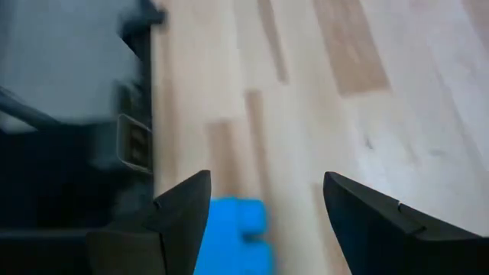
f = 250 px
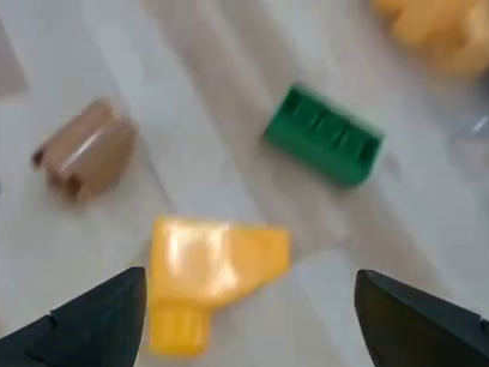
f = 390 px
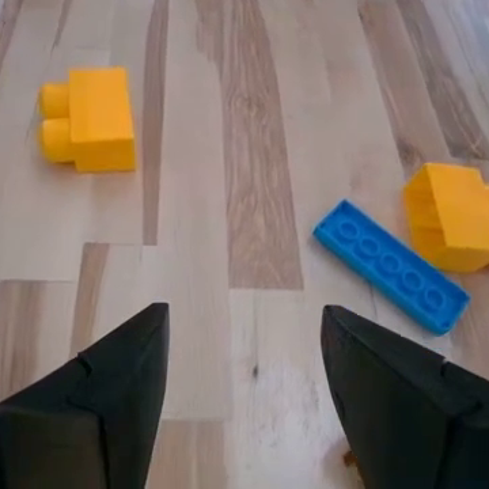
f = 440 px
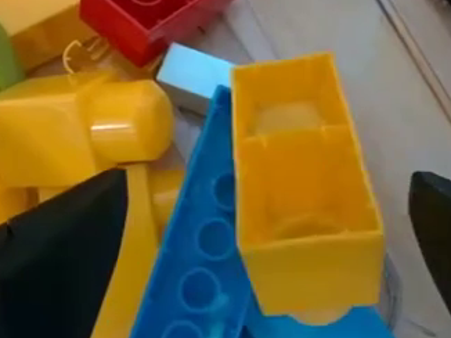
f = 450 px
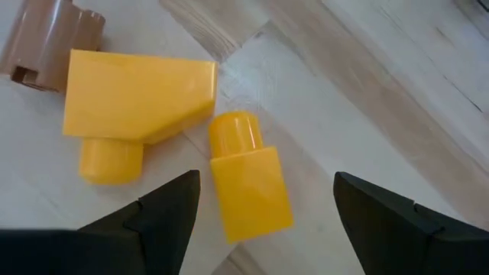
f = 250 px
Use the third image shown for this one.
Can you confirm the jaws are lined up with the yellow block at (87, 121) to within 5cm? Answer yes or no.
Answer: No.
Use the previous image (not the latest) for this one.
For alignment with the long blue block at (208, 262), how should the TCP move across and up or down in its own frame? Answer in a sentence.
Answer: Translate 1.7cm left and 3.7cm down.
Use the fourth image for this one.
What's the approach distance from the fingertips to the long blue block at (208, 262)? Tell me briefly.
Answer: 1.8cm.
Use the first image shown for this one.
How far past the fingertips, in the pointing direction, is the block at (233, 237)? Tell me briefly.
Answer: 5.0cm.
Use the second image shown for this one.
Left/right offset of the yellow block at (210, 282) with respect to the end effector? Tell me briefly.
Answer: 1.3cm left, roughly.
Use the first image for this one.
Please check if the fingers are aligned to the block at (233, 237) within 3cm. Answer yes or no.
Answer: No.
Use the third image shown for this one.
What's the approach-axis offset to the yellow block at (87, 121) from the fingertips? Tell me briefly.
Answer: The yellow block at (87, 121): 18.4cm.
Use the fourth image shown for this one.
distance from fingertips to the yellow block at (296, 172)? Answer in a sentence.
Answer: The yellow block at (296, 172) is 1.6cm away.
